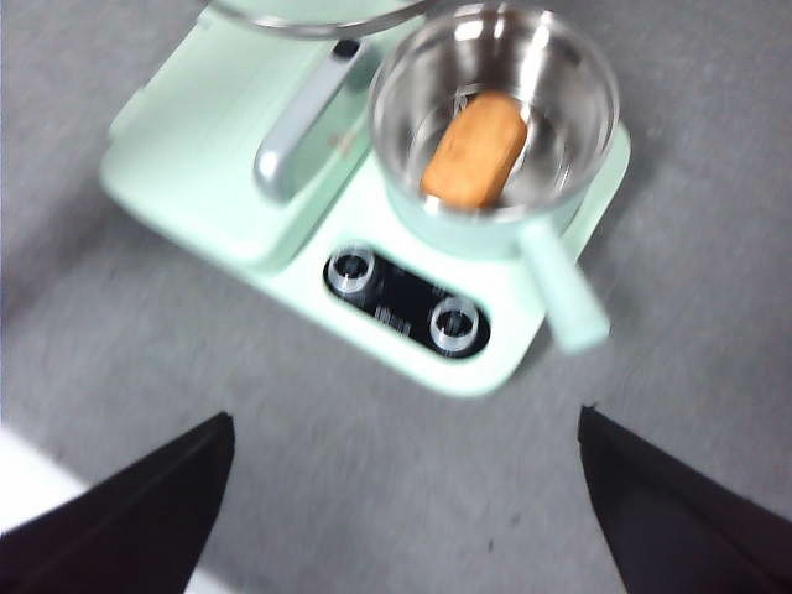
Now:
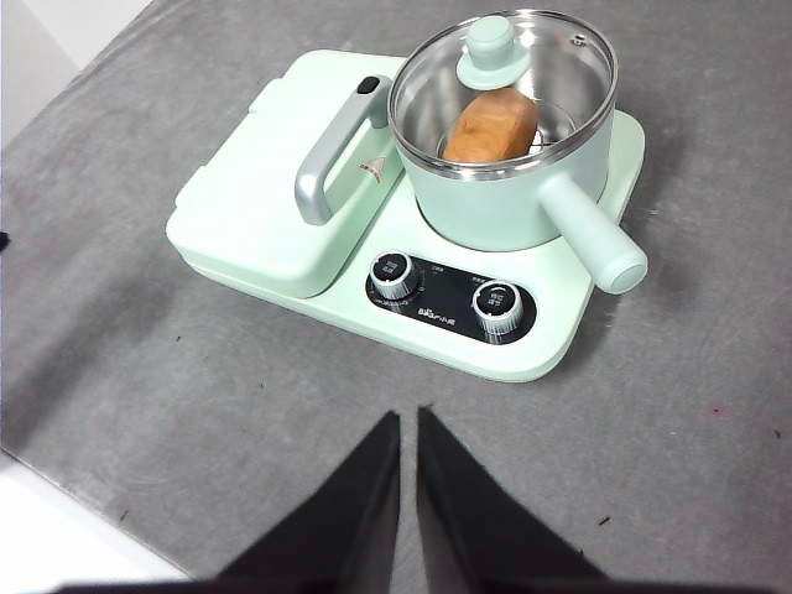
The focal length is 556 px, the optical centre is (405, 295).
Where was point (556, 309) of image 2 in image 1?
[509, 335]
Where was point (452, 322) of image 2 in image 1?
[408, 327]
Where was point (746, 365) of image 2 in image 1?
[666, 398]
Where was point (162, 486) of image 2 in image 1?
[98, 435]
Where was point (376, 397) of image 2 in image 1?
[322, 376]
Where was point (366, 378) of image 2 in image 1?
[313, 353]
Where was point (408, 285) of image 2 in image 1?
[368, 284]
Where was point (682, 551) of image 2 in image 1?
[574, 557]
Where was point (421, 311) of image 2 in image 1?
[377, 310]
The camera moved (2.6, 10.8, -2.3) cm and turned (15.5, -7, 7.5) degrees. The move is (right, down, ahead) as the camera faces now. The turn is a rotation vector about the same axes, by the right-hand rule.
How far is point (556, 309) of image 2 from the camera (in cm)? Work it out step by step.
Same point in image 1: (509, 335)
Lens distortion: small
Corrected for the turn = (509, 335) rotated by (-15.5, 7, -7.5) degrees = (605, 476)
Parallax in y = 476 - 309 = 167 px
Pixels from centre = 476 - 295 = 181 px
Depth = (focal length * move down - pixels from centre * move ahead) / parallax = (556 * 10.8 - 181 * (-2.3)) / 167 = (6004.8 - (-416.3)) / 167 = 6421.1 / 167 = 38.4 cm
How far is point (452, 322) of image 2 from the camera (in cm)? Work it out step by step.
Same point in image 1: (408, 327)
Lens distortion: small
Corrected for the turn = (408, 327) rotated by (-15.5, 7, -7.5) degrees = (493, 480)
Parallax in y = 480 - 322 = 158 px
Pixels from centre = 480 - 295 = 185 px
Depth = (focal length * move down - pixels from centre * move ahead) / parallax = (556 * 10.8 - 185 * (-2.3)) / 158 = (6004.8 - (-425.5)) / 158 = 6430.3 / 158 = 40.7 cm
